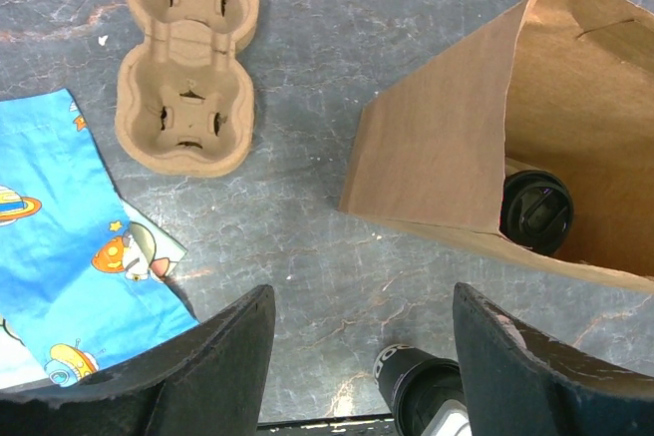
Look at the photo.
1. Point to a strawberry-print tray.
I don't see any strawberry-print tray in this image.
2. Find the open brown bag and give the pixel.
625,131
